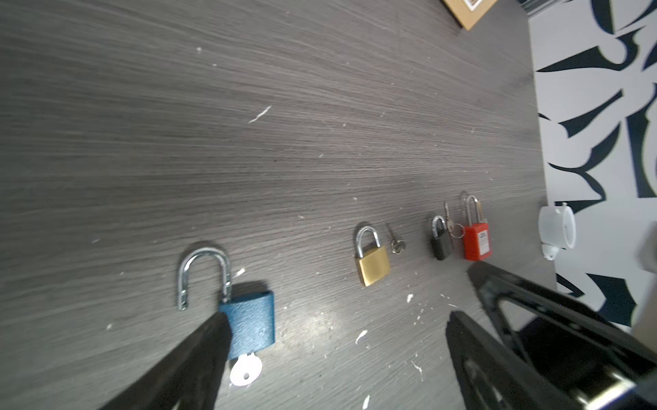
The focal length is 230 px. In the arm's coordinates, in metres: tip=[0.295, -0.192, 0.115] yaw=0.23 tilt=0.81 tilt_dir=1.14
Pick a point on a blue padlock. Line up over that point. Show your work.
Blue padlock: pixel (252, 319)
Going straight down, the gripper lands at: (262, 282)
Offset right in the image ≈ -0.010 m
Offset up in the image ≈ -0.020 m
Image right, in the arm's axes = (cos(yaw), sin(yaw)) = (cos(0.23), sin(0.23)) = (0.974, 0.228)
Image up, in the arm's axes = (-sin(yaw), cos(yaw)) = (-0.228, 0.974)
Move = offset right × image right + offset up × image up = -0.010 × (0.974, 0.228) + (-0.020) × (-0.228, 0.974) = (-0.005, -0.022) m
Target = tip + move = (0.295, -0.192) + (-0.005, -0.022) = (0.290, -0.214) m
Distance to move = √((-0.005)² + (-0.022)²) = 0.023 m
Lined up already (within 0.02 m)? 0.023 ≥ 0.02, so no
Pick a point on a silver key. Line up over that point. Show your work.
Silver key: pixel (245, 369)
Going straight down, the gripper lands at: (262, 282)
Offset right in the image ≈ -0.012 m
Offset up in the image ≈ -0.054 m
Image right, in the arm's axes = (cos(yaw), sin(yaw)) = (cos(0.23), sin(0.23)) = (0.974, 0.228)
Image up, in the arm's axes = (-sin(yaw), cos(yaw)) = (-0.228, 0.974)
Move = offset right × image right + offset up × image up = -0.012 × (0.974, 0.228) + (-0.054) × (-0.228, 0.974) = (0.001, -0.055) m
Target = tip + move = (0.295, -0.192) + (0.001, -0.055) = (0.296, -0.247) m
Distance to move = √(0.001² + (-0.055)²) = 0.055 m
Lined up already (within 0.02 m)? 0.055 ≥ 0.02, so no
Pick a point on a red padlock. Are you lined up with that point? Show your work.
Red padlock: pixel (478, 241)
Going straight down, the gripper lands at: (262, 282)
Offset right in the image ≈ 0.292 m
Offset up in the image ≈ 0.024 m
Image right, in the arm's axes = (cos(yaw), sin(yaw)) = (cos(0.23), sin(0.23)) = (0.974, 0.228)
Image up, in the arm's axes = (-sin(yaw), cos(yaw)) = (-0.228, 0.974)
Move = offset right × image right + offset up × image up = 0.292 × (0.974, 0.228) + 0.024 × (-0.228, 0.974) = (0.279, 0.090) m
Target = tip + move = (0.295, -0.192) + (0.279, 0.090) = (0.574, -0.102) m
Distance to move = √(0.279² + 0.090²) = 0.293 m
Lined up (within 0.02 m)? 0.293 ≥ 0.02, so no
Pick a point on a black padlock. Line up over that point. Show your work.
Black padlock: pixel (440, 244)
Going straight down, the gripper lands at: (262, 282)
Offset right in the image ≈ 0.218 m
Offset up in the image ≈ 0.021 m
Image right, in the arm's axes = (cos(yaw), sin(yaw)) = (cos(0.23), sin(0.23)) = (0.974, 0.228)
Image up, in the arm's axes = (-sin(yaw), cos(yaw)) = (-0.228, 0.974)
Move = offset right × image right + offset up × image up = 0.218 × (0.974, 0.228) + 0.021 × (-0.228, 0.974) = (0.208, 0.070) m
Target = tip + move = (0.295, -0.192) + (0.208, 0.070) = (0.503, -0.122) m
Distance to move = √(0.208² + 0.070²) = 0.219 m
Lined up already (within 0.02 m)? 0.219 ≥ 0.02, so no
